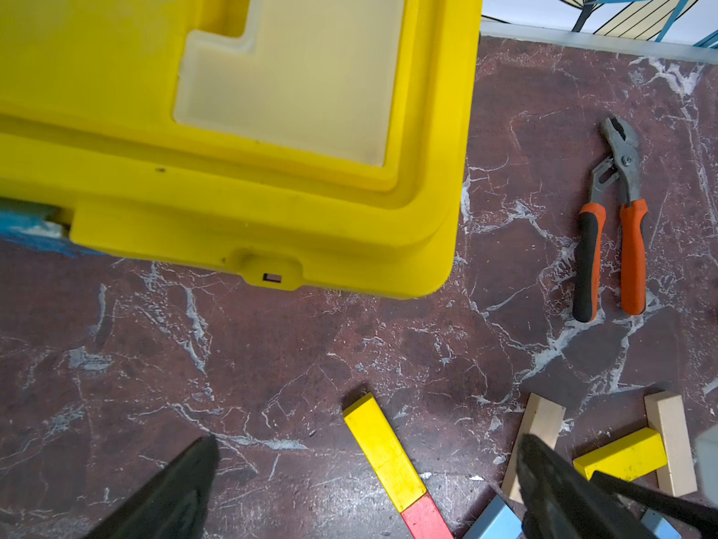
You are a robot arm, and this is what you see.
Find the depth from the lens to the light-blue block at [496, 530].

Around 10.7 inches.

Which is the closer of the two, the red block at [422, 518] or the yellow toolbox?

The yellow toolbox.

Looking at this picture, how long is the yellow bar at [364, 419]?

Around 3.7 inches.

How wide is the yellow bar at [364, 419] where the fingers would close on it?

Around 1.1 inches.

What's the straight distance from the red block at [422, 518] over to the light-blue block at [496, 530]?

Around 2.7 inches.

